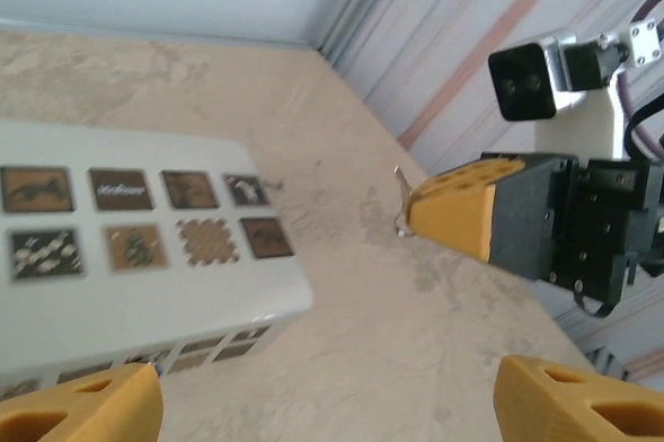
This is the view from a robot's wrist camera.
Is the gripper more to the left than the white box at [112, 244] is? No.
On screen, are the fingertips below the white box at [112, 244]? Yes.
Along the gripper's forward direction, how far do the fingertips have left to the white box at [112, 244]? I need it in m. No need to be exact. Estimated 0.17 m.
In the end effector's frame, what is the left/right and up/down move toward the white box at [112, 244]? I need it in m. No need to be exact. The gripper should go 0.13 m to the left and 0.07 m down.
